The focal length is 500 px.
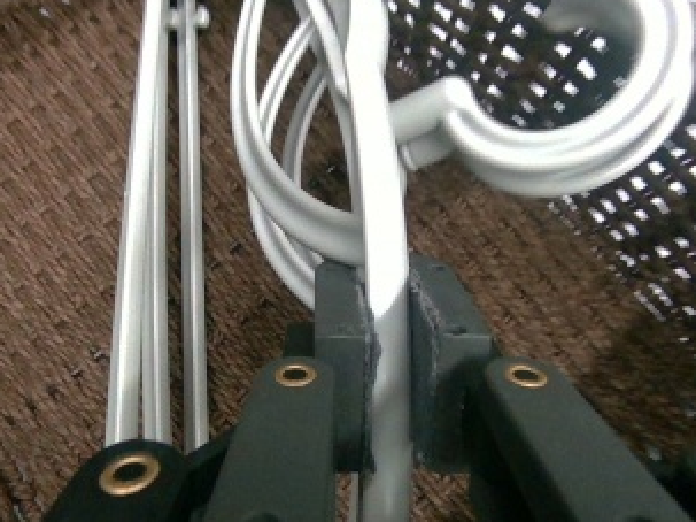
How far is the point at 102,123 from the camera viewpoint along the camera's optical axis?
0.24 meters

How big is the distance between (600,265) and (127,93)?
24.1 cm

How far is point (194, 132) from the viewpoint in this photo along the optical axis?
0.24 meters

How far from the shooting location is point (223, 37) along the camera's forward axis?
260 millimetres

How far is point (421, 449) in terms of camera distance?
0.272ft

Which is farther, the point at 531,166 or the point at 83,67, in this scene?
the point at 83,67

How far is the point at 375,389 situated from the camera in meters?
0.09

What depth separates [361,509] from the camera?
0.281 ft

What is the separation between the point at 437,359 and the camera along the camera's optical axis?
0.08 m

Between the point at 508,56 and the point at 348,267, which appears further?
the point at 508,56

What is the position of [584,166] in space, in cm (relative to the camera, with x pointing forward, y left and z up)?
(11.8, -5.6, 2.2)

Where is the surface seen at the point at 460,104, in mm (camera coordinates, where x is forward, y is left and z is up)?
(124, -28, 39)

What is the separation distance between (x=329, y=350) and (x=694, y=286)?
0.18 m

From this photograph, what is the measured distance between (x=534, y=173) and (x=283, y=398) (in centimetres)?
8.4

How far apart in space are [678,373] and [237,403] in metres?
0.18

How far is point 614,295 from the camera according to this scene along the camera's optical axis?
8.60 inches

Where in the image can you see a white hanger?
[377, 208]

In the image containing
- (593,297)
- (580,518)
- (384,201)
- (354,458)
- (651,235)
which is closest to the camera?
(580,518)
